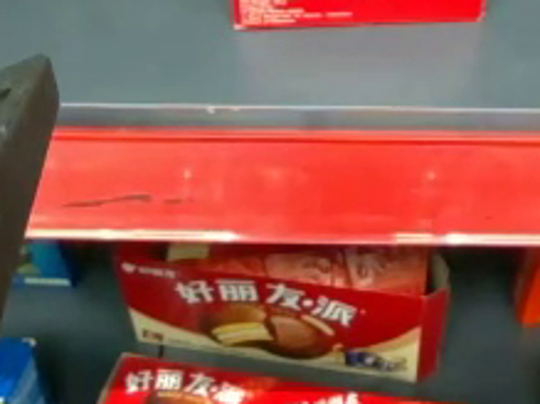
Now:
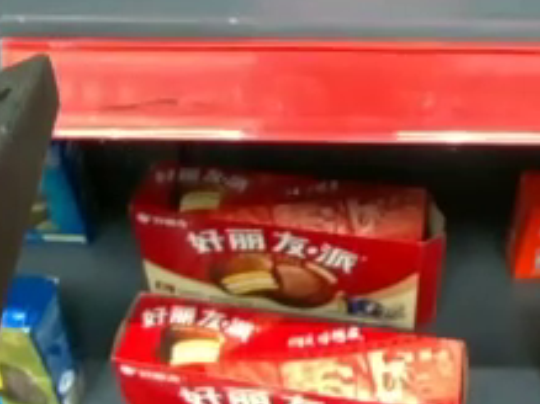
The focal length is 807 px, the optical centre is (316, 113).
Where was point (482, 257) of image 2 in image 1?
[488, 305]
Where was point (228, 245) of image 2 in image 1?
[218, 295]
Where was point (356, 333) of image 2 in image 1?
[354, 401]
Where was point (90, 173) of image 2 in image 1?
hidden
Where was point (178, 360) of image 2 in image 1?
out of view
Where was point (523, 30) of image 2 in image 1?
out of view
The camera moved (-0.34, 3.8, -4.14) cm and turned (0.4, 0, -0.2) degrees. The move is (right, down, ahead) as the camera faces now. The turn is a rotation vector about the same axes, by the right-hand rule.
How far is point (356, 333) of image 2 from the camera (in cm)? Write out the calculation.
Match in image 1: (354, 401)
Lens distortion: small
Corrected for the turn = (354, 401) rotated by (-0.4, 0, 0.2) degrees = (353, 407)
Parallax in y = 407 - 333 = 74 px
Pixels from centre = 407 - 113 = 294 px
Depth = (focal length × move down - pixels from centre × move ahead) / parallax = (807 × 3.8 - 294 × (-4.14)) / 74 = (3066.6 - (-1217.16)) / 74 = 4283.76 / 74 = 57.9 cm
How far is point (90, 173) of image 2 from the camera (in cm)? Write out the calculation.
Match in image 1: hidden, so can't triangulate
Estimated depth ≈ 80.1 cm
